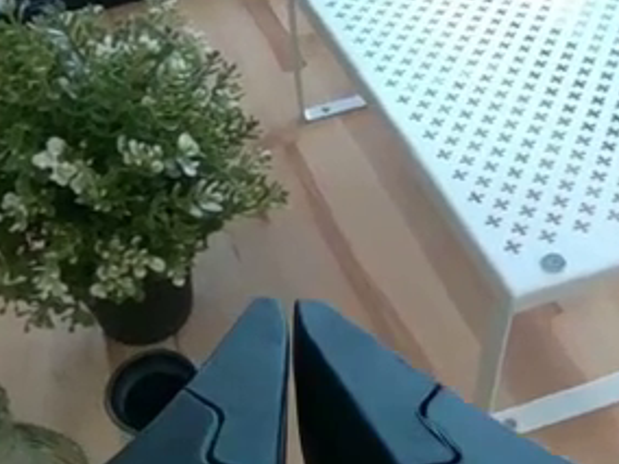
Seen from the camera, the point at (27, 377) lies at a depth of 444 mm.
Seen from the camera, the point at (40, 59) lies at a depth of 319 mm.
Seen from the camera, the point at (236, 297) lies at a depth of 478 mm.
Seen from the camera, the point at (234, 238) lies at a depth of 515 mm.
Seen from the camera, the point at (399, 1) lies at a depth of 454 mm.
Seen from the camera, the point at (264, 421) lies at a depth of 69 mm.
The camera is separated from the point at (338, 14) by 452 mm.
